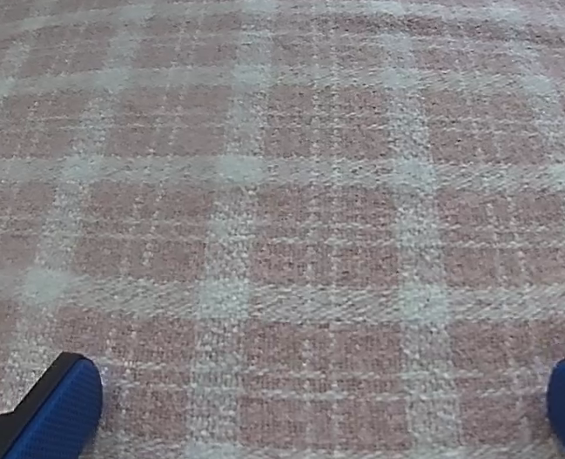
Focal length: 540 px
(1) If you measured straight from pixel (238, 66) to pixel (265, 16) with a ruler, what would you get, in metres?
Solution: The distance is about 0.032 m.
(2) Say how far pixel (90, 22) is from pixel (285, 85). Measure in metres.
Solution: roughly 0.094 m
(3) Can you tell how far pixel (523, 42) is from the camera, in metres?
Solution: Depth: 0.188 m.
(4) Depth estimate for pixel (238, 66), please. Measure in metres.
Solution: Maybe 0.180 m.
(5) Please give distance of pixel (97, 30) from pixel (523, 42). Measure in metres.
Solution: Roughly 0.172 m.
